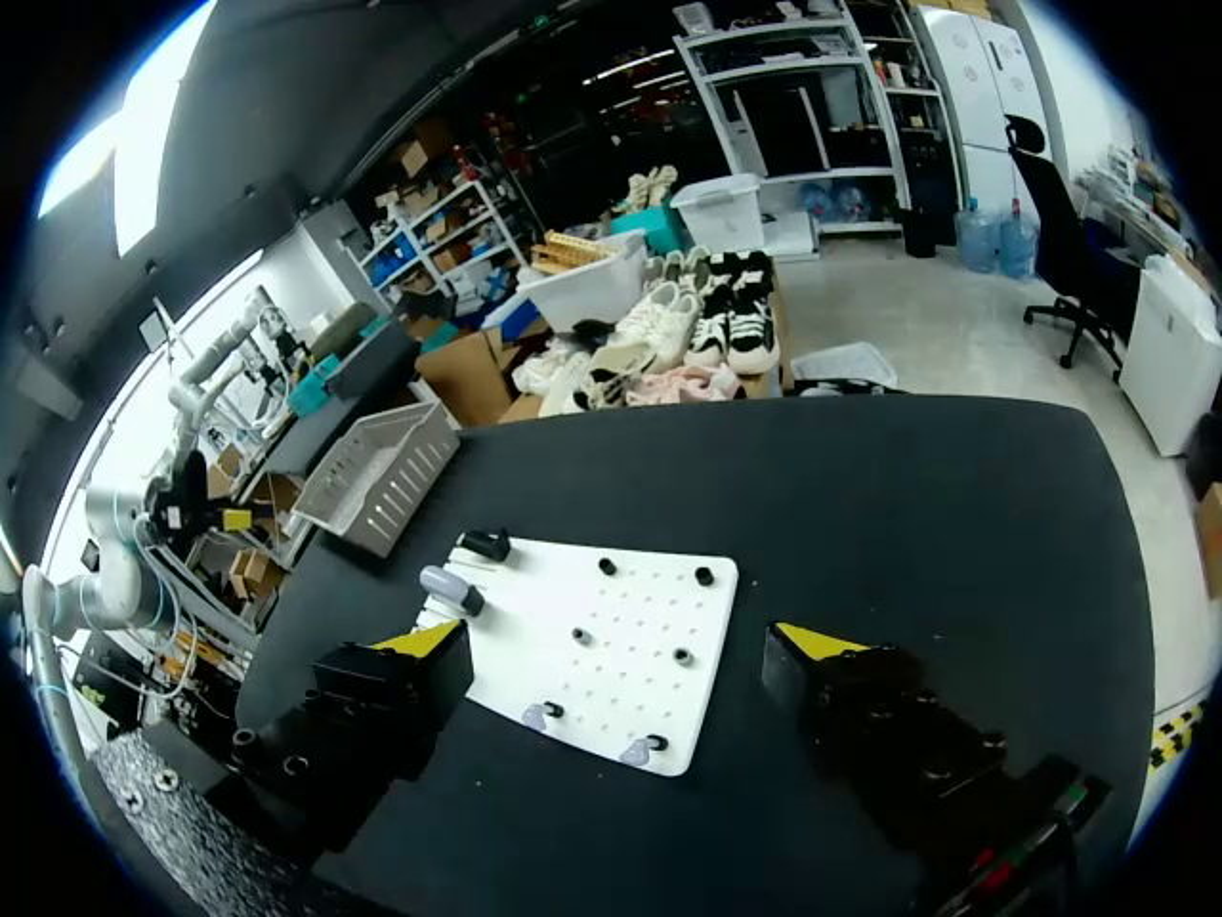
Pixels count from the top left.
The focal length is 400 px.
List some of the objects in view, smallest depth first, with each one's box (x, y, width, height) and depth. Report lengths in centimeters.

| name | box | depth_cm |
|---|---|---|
| white pegboard | [445, 539, 292, 237] | 27.2 |
| grey plastic basket | [294, 405, 164, 153] | 65.9 |
| black sneaker | [726, 281, 53, 95] | 77.8 |
| white sneaker | [563, 342, 92, 73] | 83.8 |
| black sneaker | [684, 283, 51, 86] | 84.9 |
| white plastic bin | [670, 174, 96, 78] | 108.6 |
| cardboard box | [498, 394, 44, 30] | 108.7 |
| white plastic bin | [517, 229, 130, 103] | 112.8 |
| cardboard box | [416, 329, 96, 97] | 157.9 |
| cardboard box | [433, 243, 37, 30] | 324.9 |

